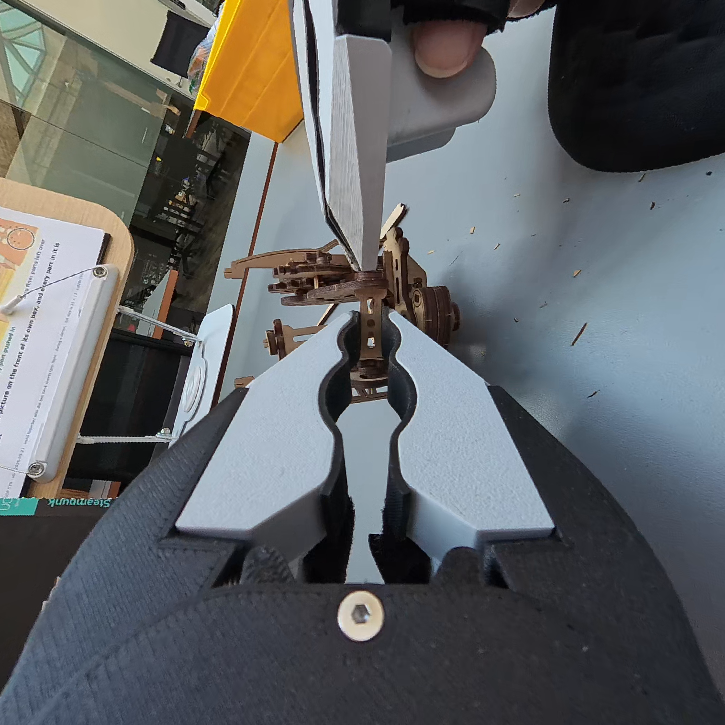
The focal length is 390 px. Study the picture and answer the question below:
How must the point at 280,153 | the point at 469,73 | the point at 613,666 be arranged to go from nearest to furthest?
the point at 613,666
the point at 469,73
the point at 280,153

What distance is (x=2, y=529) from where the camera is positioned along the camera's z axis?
28.6cm

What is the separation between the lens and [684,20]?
10.3 cm

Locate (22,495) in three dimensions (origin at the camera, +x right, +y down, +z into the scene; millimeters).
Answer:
(-305, 117, 362)

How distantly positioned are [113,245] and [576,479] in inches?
18.58

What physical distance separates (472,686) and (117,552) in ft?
0.181

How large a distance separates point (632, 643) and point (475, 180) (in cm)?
18.5

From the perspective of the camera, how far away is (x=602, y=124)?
0.394ft

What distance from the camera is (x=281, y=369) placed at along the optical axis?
102 millimetres

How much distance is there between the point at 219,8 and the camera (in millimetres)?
4028

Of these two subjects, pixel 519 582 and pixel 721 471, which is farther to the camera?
pixel 721 471

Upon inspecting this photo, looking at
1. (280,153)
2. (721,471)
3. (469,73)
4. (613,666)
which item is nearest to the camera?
(613,666)

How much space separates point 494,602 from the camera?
5.2cm

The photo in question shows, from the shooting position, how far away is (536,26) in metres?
0.172

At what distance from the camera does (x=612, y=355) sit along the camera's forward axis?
11.8 cm

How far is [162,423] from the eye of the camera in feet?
4.303

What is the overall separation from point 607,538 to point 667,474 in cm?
5.5

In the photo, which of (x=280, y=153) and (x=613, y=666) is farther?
(x=280, y=153)

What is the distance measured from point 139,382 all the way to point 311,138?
4.357ft

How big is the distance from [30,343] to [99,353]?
56 mm

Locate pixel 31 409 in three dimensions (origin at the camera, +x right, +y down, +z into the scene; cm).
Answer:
(-30.7, 4.2, 37.0)

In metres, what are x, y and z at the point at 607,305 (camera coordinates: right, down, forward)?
(0.080, -0.019, 0.122)
